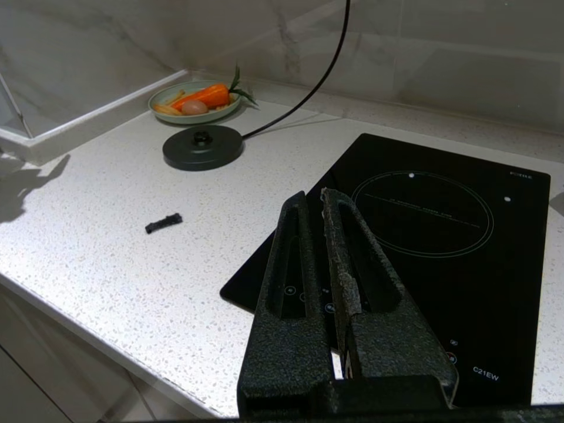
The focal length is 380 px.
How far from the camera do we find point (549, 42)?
0.528 m

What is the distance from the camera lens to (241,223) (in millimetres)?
520

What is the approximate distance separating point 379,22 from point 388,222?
1.183 ft

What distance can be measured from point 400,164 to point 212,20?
516mm

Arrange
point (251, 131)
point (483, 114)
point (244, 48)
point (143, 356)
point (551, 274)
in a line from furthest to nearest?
point (244, 48), point (251, 131), point (483, 114), point (551, 274), point (143, 356)

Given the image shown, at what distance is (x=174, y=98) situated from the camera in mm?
823

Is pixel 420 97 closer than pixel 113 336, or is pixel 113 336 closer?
pixel 113 336

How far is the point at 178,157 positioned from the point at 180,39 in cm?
37.6

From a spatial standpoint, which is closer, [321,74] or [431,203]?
[431,203]

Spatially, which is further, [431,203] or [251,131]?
[251,131]

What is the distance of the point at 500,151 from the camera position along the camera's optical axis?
0.618 m

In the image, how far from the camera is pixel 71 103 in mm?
697

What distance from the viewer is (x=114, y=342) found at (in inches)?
15.29

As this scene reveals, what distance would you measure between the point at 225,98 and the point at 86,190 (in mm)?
328

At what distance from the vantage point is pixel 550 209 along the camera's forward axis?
0.507 m

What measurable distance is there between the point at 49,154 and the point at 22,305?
0.278 meters

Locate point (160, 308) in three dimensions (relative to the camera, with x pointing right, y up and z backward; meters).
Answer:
(-0.134, -0.106, -0.417)

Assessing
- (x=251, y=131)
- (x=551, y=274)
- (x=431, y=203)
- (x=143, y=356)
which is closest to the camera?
(x=143, y=356)

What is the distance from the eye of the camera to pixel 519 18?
0.530 m

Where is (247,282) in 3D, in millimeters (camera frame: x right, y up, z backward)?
(-40, -81, -433)

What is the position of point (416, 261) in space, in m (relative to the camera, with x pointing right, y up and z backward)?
(0.158, -0.059, -0.444)

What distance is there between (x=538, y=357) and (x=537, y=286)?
91 millimetres

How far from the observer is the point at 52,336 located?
1.782 feet
